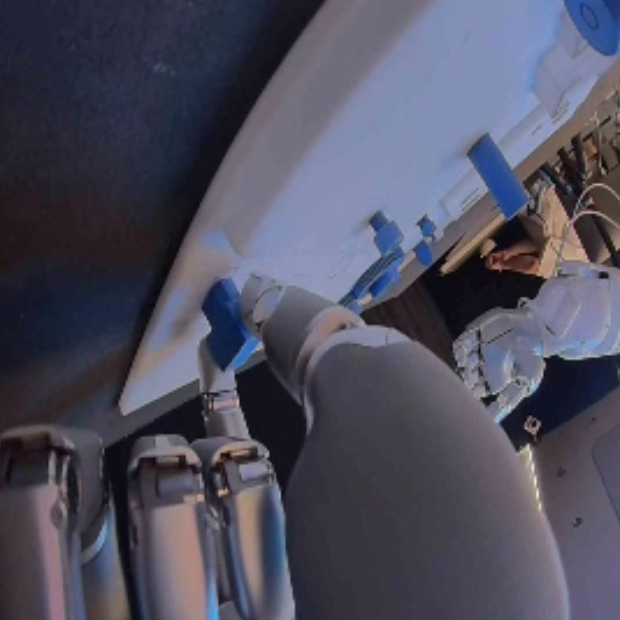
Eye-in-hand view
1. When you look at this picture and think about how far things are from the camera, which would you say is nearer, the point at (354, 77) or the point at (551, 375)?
point at (354, 77)
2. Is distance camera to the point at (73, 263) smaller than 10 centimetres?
yes
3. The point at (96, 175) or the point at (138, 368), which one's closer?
point at (96, 175)
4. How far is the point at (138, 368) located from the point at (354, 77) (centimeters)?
12.6
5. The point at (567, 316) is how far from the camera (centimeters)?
31.9
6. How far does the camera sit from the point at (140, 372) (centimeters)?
13.5
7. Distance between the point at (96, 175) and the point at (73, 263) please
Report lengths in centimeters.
2.4
